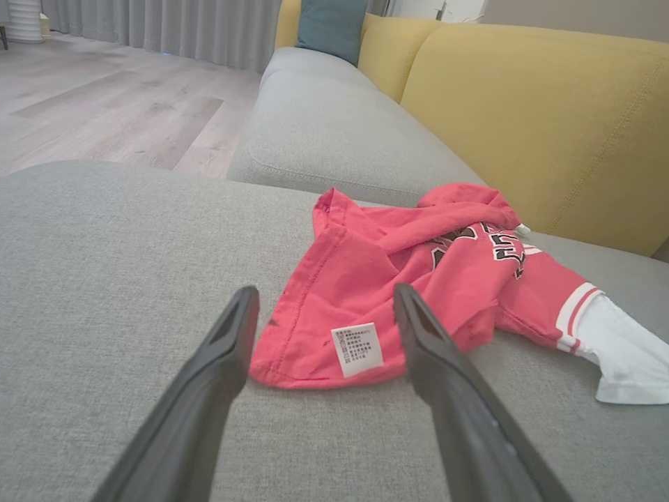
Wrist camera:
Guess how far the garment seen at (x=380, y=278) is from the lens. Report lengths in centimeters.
Depth: 27.4 cm.
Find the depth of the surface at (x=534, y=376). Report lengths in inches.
I'd estimate 9.7 in.
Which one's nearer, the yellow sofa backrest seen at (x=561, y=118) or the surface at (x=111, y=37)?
Going with the yellow sofa backrest seen at (x=561, y=118).
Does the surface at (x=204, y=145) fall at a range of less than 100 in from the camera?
yes
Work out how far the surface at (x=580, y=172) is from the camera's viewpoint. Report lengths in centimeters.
Depth: 62.5 cm.
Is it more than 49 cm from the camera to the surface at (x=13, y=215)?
no
